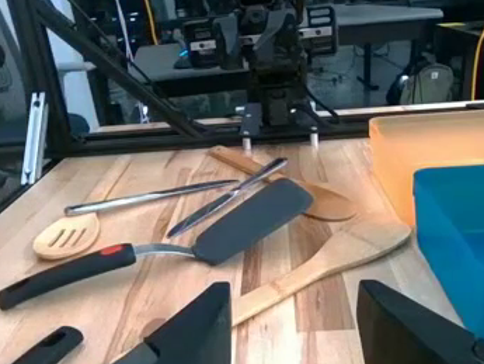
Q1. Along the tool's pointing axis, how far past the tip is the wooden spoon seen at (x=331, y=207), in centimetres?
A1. 39.0 centimetres.

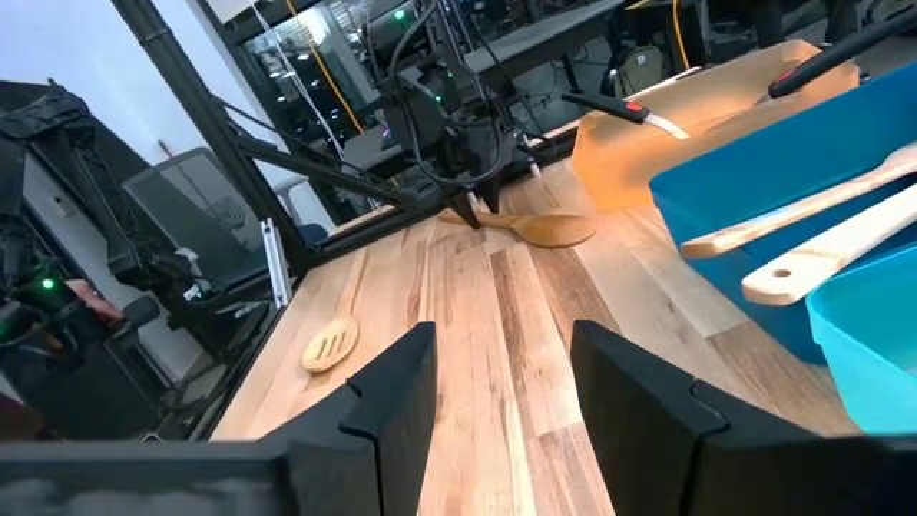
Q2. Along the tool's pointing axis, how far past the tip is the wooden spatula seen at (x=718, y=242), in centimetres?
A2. 12.9 centimetres.

